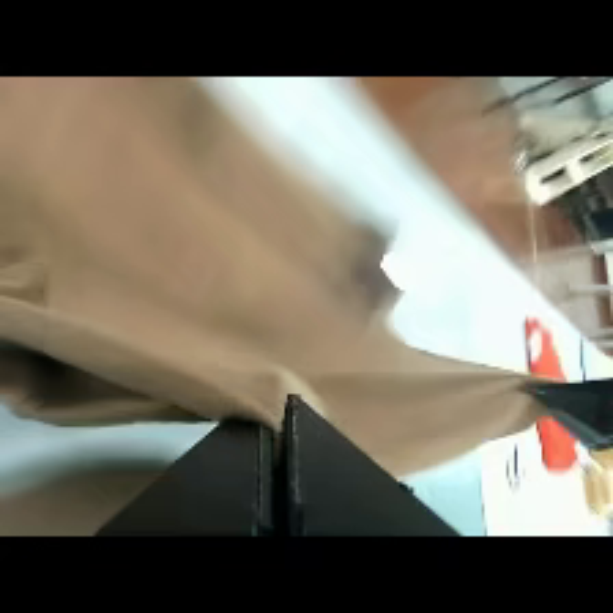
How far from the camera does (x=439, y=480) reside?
2.620 feet

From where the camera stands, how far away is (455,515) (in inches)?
32.14

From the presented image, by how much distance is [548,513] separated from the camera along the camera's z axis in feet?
3.657

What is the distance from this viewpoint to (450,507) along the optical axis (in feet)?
2.660
